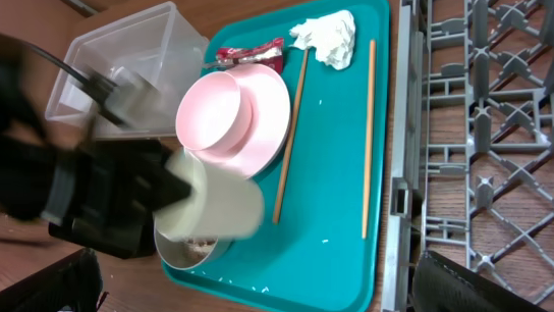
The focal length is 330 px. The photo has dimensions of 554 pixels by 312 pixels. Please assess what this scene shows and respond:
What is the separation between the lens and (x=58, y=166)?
233mm

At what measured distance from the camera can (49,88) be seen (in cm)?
90.5

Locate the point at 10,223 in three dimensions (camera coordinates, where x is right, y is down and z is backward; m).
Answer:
(-0.652, 0.166, -0.765)

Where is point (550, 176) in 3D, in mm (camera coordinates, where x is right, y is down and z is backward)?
(231, 17, -294)

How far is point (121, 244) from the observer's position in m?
0.518

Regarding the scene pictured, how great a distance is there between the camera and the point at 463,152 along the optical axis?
1.090 ft

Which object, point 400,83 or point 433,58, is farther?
point 433,58

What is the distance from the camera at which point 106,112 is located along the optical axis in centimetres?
26.3

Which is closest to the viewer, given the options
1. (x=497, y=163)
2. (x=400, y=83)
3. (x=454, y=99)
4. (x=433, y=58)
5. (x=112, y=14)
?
(x=400, y=83)

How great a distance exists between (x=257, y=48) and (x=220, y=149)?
0.524 ft

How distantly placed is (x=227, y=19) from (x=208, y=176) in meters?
0.397

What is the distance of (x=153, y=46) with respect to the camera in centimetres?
63.2

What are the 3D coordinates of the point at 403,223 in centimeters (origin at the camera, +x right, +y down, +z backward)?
(9.5, 5.1, -25.7)

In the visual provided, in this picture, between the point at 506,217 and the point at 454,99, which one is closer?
the point at 506,217

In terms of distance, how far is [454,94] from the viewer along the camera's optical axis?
0.351 meters

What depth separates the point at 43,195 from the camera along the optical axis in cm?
22.8

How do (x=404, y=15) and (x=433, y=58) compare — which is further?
(x=433, y=58)

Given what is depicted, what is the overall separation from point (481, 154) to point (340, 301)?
19.8 cm

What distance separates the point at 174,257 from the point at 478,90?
0.390m

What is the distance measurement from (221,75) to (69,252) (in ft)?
1.502

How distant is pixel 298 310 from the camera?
0.360m

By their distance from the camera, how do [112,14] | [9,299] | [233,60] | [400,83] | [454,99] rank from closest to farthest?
[9,299] < [400,83] < [454,99] < [233,60] < [112,14]

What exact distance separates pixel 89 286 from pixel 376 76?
0.378 m
